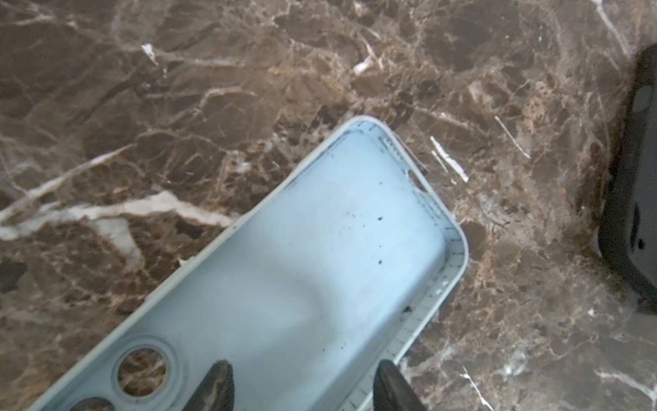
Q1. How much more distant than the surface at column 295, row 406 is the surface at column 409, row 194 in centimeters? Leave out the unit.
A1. 2.8

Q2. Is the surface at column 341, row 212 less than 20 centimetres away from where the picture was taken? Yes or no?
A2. yes

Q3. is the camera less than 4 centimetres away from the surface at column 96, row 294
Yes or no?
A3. no

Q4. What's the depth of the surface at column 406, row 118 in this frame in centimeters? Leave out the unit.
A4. 13.8

